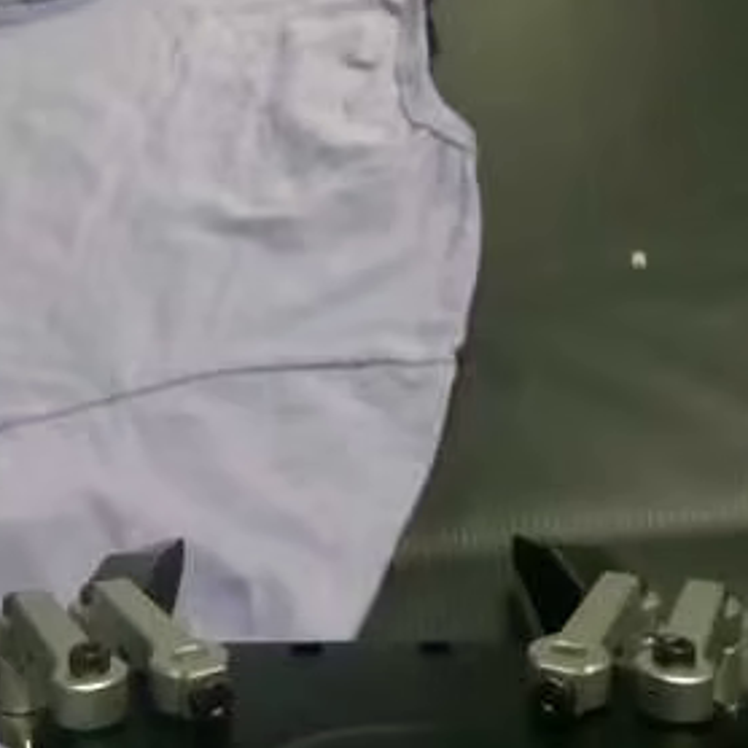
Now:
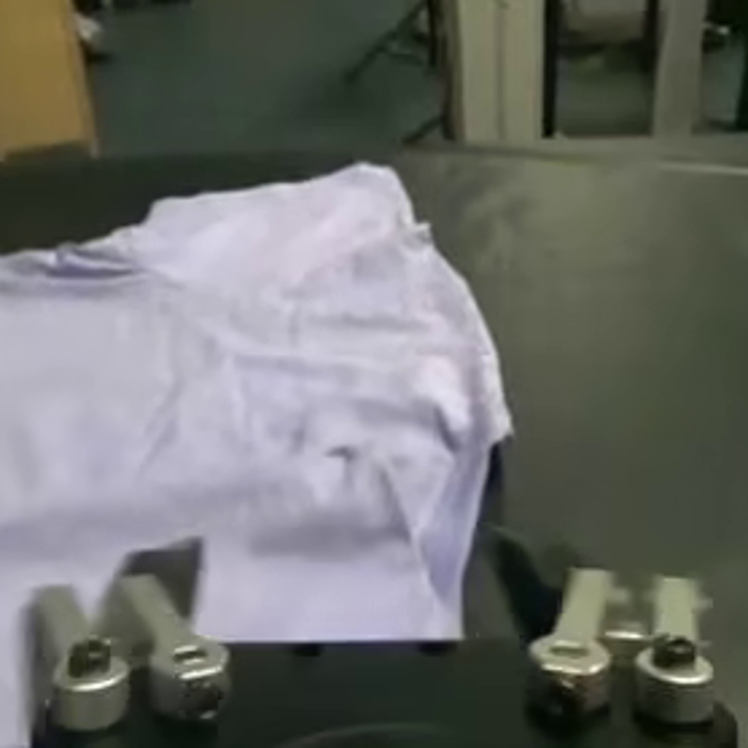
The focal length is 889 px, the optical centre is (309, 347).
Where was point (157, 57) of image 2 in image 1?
out of view
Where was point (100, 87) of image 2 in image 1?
out of view
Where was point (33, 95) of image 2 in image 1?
out of view
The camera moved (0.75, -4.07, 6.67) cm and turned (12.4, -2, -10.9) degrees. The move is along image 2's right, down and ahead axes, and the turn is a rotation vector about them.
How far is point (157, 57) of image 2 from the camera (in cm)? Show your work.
Same point in image 1: out of view, so can't triangulate
Depth: about 385.8 cm
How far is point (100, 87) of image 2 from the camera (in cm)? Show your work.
Same point in image 1: out of view, so can't triangulate
Depth: about 355.8 cm
